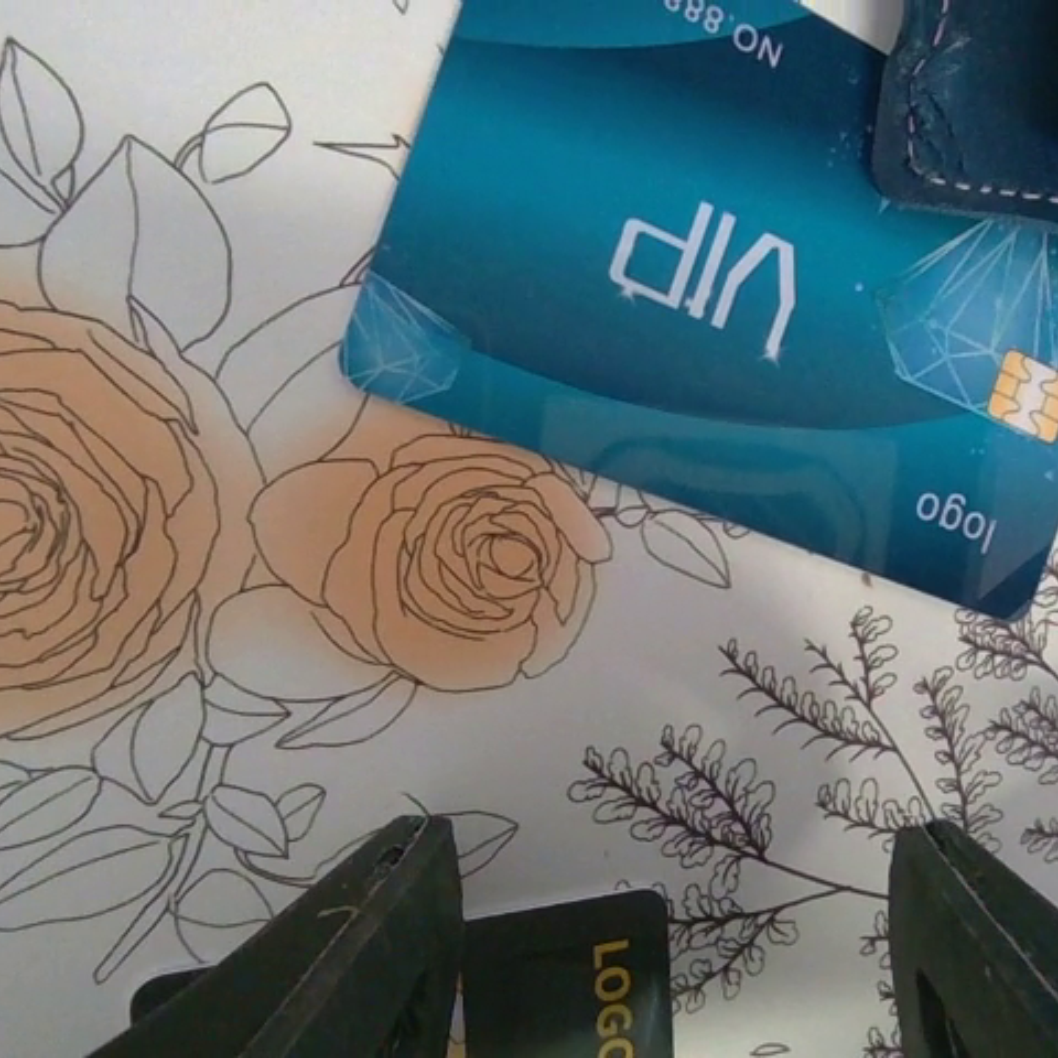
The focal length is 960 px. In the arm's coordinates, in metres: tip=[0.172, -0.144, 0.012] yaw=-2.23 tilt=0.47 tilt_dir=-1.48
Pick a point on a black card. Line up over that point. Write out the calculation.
Black card: at (569, 959)
Going straight down, the gripper lands at: (645, 827)
Gap right in the image ~ -0.009 m
Gap up in the image ~ -0.013 m
Image right, in the arm's axes = (cos(yaw), sin(yaw)) = (cos(-2.23), sin(-2.23)) = (-0.612, -0.790)
Image up, in the arm's axes = (-sin(yaw), cos(yaw)) = (0.790, -0.612)
Move = gap right * image right + gap up * image up = -0.009 * (-0.612, -0.790) + (-0.013) * (0.790, -0.612) = (-0.005, 0.015) m
Goal = tip + move = (0.172, -0.144) + (-0.005, 0.015) = (0.167, -0.129) m
Distance to move = sqrt((-0.005)**2 + 0.015**2) = 0.016 m
Already lined up (within 0.02 m)? 0.016 < 0.02, so yes
